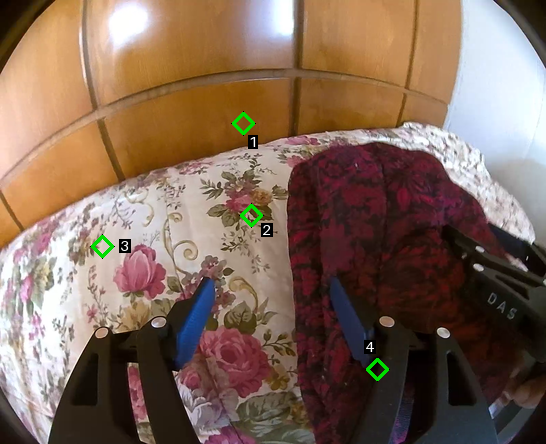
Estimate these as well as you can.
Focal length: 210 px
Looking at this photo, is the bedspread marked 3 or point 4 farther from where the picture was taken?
the bedspread marked 3
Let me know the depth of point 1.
38.4 cm
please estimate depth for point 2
24.2 cm
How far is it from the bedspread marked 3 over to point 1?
33.5 cm
